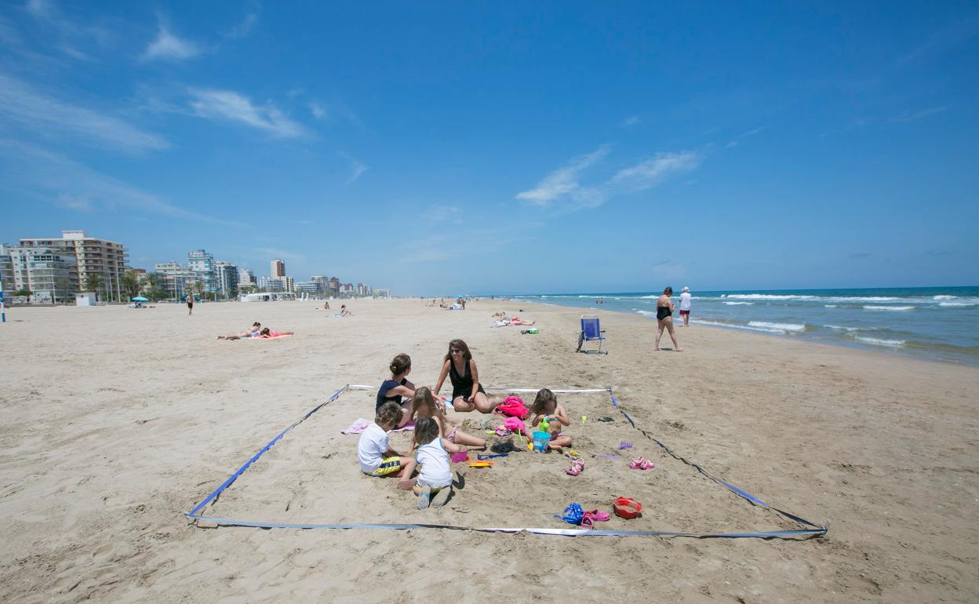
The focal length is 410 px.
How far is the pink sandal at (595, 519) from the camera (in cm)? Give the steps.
Opposite edges: (581, 520), (610, 516)
True span ≈ 22.7 cm
Apparent span = √((610 - 581)² + (520 - 516)²) = 29 px
Depth = focal length · true span / apparent span = 410 · 22.7 / 29 = 320.9 cm
